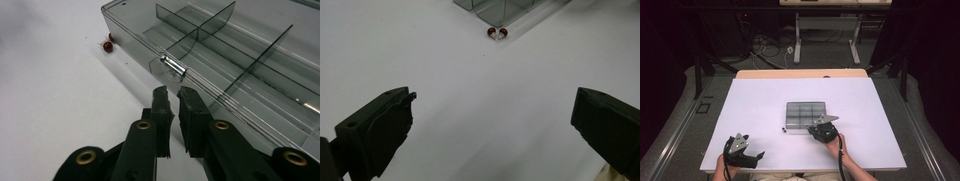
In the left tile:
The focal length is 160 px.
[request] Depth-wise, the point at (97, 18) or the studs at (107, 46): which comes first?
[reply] the studs at (107, 46)
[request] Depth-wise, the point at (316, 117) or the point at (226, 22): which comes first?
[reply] the point at (316, 117)
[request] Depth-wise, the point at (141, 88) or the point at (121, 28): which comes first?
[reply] the point at (121, 28)
